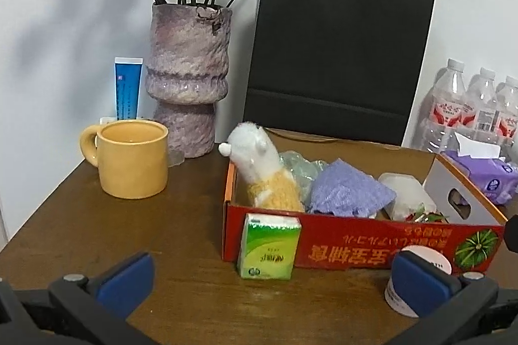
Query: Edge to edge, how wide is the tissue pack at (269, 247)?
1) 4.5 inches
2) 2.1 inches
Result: 2)
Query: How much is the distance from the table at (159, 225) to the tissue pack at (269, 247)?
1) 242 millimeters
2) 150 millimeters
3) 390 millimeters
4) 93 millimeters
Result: 2)
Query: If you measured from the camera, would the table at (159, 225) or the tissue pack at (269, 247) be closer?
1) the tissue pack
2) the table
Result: 1)
